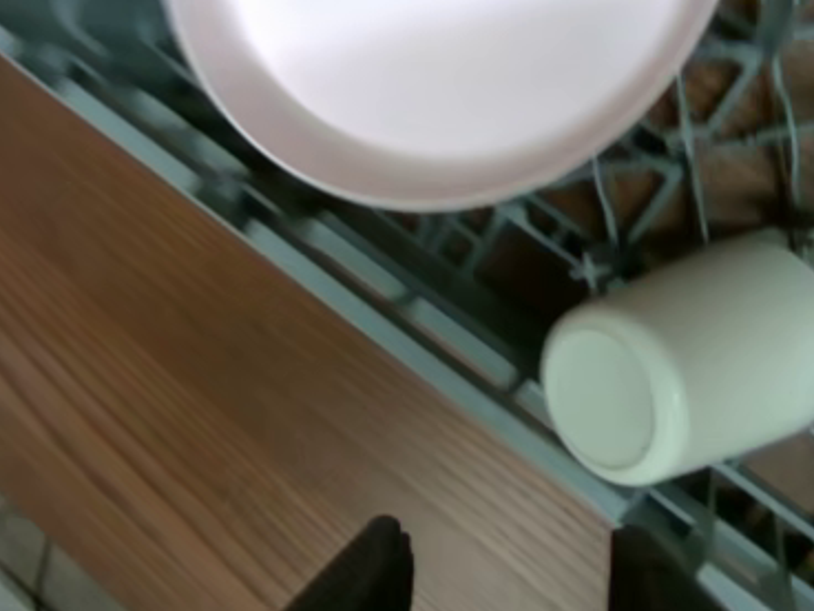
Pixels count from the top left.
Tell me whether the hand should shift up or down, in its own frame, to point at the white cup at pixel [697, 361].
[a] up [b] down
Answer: b
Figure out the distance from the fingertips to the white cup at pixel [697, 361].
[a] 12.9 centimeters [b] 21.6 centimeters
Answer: a
